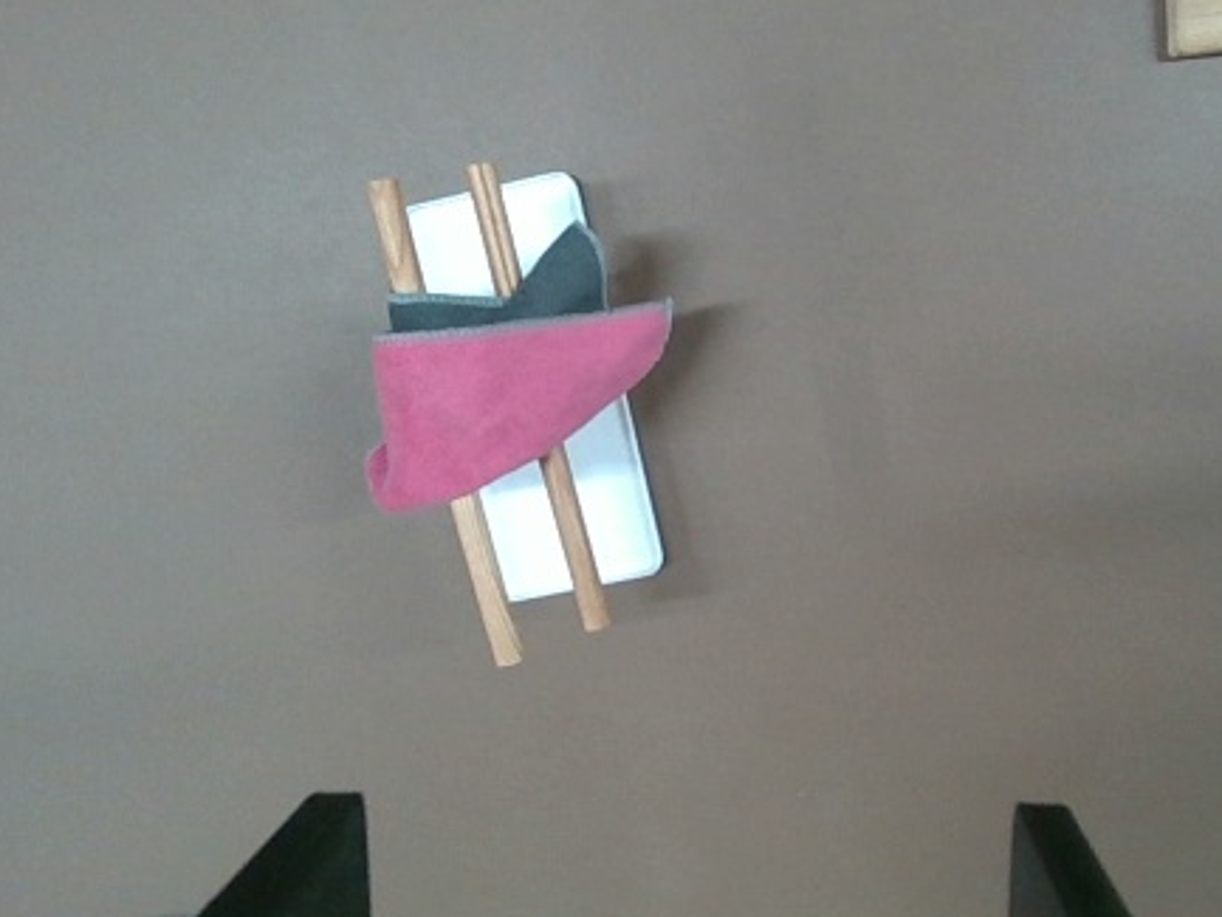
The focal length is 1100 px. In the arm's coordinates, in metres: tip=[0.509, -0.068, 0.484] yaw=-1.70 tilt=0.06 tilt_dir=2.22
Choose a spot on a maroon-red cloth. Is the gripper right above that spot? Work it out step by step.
Maroon-red cloth: at (478, 399)
Spot straight below the gripper: (776, 451)
Gap right in the image ≈ -0.134 m
Gap up in the image ≈ 0.045 m
Image right, in the arm's axes = (cos(yaw), sin(yaw)) = (cos(-1.70), sin(-1.70)) = (-0.129, -0.992)
Image up, in the arm's axes = (-sin(yaw), cos(yaw)) = (0.992, -0.129)
Move = gap right × image right + gap up × image up = -0.134 × (-0.129, -0.992) + 0.045 × (0.992, -0.129) = (0.062, 0.127) m
Target = tip + move = (0.509, -0.068) + (0.062, 0.127) = (0.571, 0.059) m
Length of the move = √(0.062² + 0.127²) = 0.141 m
Lined up (within 0.02 m)? 0.141 ≥ 0.02, so no
